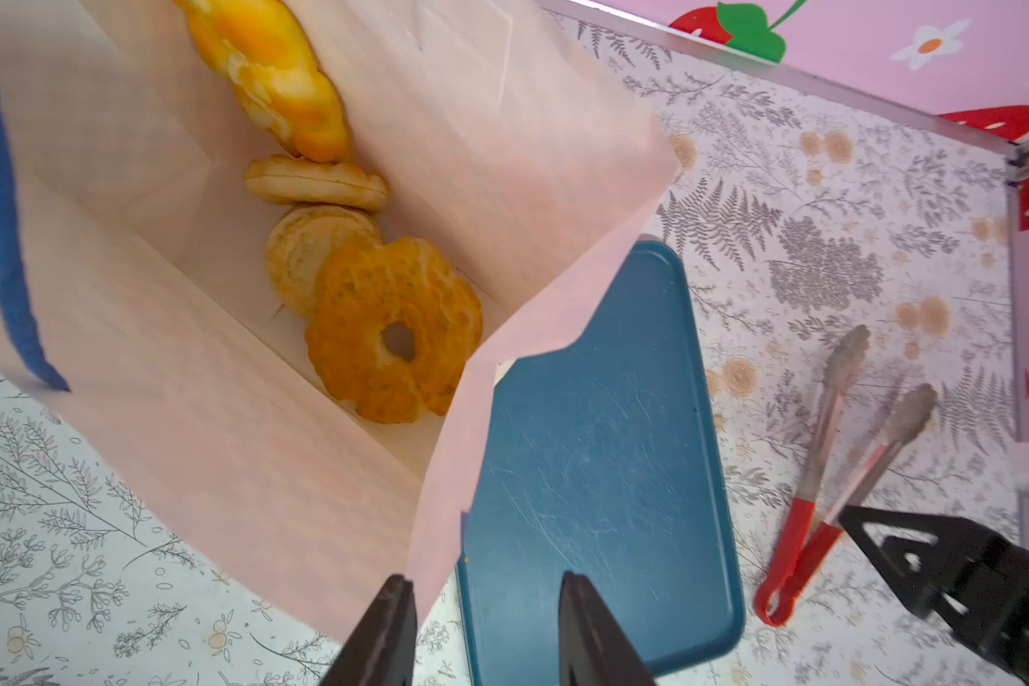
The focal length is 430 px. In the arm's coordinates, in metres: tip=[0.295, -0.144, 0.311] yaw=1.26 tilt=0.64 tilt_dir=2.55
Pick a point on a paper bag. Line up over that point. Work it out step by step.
Paper bag: at (522, 157)
Spot straight below the gripper: (426, 458)
Error right in the picture: about 0.027 m
Error up in the picture: about 0.139 m
Picture right, in the arm's axes = (cos(yaw), sin(yaw)) = (cos(1.26), sin(1.26)) = (0.306, 0.952)
Picture up, in the arm's axes = (-sin(yaw), cos(yaw)) = (-0.952, 0.306)
Move = error right * picture right + error up * picture up = 0.027 * (0.306, 0.952) + 0.139 * (-0.952, 0.306) = (-0.124, 0.068) m
Goal = tip + move = (0.295, -0.144) + (-0.124, 0.068) = (0.171, -0.076) m
Distance to move = sqrt((-0.124)^2 + 0.068^2) = 0.141 m
Lined up before moving (within 0.02 m)? 0.141 >= 0.02, so no
